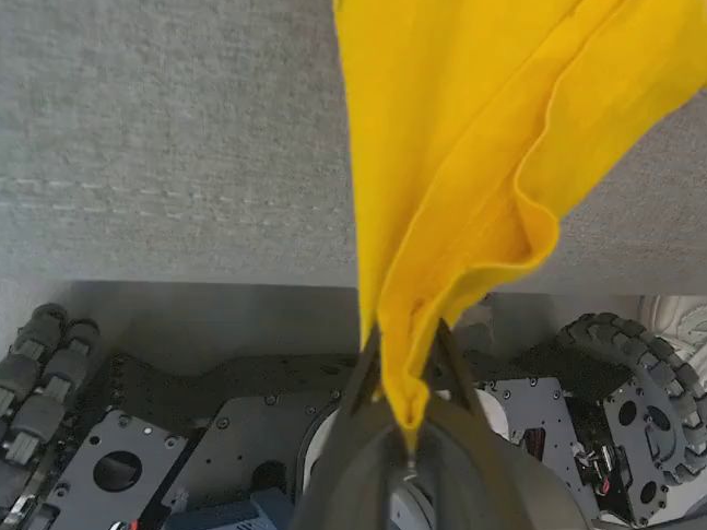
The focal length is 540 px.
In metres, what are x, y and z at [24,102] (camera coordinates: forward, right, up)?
(0.121, -0.068, 0.034)

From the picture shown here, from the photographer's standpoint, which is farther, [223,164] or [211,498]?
[211,498]

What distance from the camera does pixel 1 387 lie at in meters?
0.32

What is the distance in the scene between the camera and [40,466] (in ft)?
1.10

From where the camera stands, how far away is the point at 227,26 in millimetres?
124

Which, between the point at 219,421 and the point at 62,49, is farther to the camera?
the point at 219,421

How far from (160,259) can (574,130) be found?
0.12 meters

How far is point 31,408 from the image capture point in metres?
0.32

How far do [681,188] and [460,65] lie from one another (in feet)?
0.46

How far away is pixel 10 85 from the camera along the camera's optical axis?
119 millimetres

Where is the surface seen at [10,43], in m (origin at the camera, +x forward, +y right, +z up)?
(0.115, -0.068, 0.044)

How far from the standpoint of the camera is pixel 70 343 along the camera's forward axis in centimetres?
35.8

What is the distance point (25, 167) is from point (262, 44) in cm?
6.0

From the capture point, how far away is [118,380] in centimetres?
37.1

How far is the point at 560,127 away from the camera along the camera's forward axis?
0.445 ft

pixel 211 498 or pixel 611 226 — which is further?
pixel 211 498

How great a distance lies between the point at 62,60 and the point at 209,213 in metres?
0.05
